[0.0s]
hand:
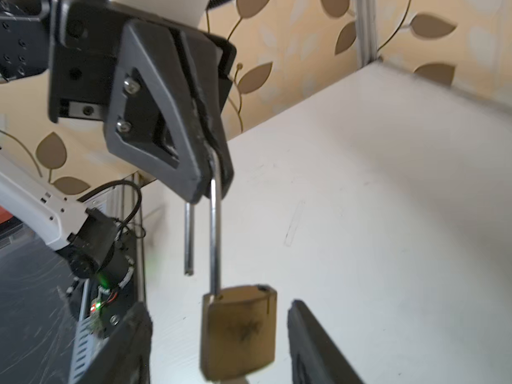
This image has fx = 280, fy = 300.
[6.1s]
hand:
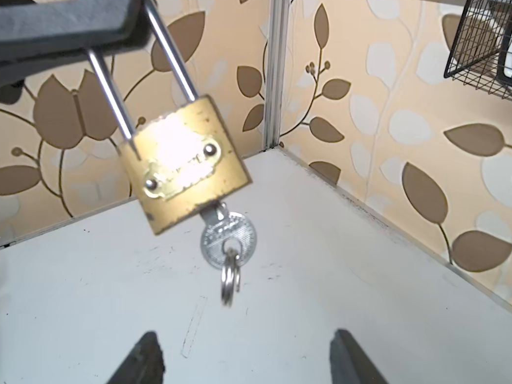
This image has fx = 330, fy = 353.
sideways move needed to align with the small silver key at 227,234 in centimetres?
0.4 cm to the left.
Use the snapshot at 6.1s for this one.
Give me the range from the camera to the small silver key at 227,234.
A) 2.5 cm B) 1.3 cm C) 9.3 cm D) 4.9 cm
C
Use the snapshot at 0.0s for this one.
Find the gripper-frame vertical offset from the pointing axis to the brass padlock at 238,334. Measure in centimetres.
0.7 cm down.
